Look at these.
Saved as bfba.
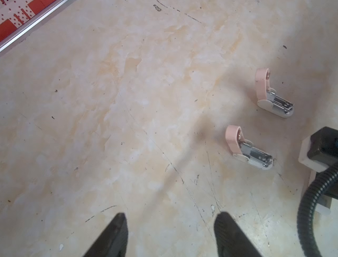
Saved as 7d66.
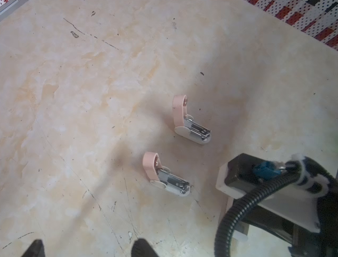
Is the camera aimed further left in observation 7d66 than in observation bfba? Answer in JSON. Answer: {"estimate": "no"}
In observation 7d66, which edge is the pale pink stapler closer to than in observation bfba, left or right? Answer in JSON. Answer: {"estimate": "left"}
